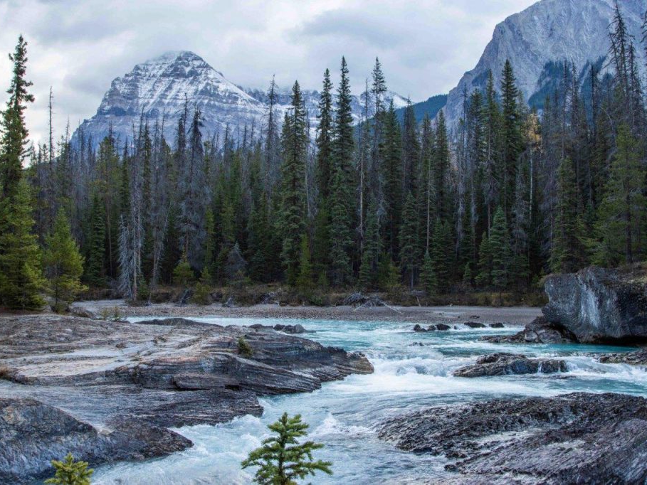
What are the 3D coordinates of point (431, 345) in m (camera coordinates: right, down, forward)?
(5.00, 4.76, 25.86)

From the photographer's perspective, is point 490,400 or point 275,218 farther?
point 275,218

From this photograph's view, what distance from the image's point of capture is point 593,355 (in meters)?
22.4

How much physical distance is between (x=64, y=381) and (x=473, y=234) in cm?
4337

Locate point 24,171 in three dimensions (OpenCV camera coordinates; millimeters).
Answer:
(-16679, -3993, 31102)

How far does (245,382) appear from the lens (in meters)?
15.4

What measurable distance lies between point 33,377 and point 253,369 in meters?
5.68

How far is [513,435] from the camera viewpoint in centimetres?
1099

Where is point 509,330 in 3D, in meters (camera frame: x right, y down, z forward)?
(10.97, 5.19, 33.04)

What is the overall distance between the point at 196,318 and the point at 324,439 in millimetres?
28931

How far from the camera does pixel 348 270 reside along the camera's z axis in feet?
167

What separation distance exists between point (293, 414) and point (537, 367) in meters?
9.56

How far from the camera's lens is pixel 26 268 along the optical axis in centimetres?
2664

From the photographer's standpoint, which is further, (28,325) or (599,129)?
(599,129)

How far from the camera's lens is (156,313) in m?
41.9

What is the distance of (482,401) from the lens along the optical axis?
13654 millimetres

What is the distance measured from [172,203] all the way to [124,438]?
57.4 meters

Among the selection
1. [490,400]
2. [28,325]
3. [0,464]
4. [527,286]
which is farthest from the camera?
[527,286]

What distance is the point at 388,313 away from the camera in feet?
136

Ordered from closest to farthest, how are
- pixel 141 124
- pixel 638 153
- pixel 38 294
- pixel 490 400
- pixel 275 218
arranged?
pixel 490 400, pixel 38 294, pixel 638 153, pixel 275 218, pixel 141 124

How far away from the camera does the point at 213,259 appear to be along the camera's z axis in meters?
59.2

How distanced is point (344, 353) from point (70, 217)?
54.5 metres

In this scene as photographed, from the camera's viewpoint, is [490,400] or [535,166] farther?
[535,166]
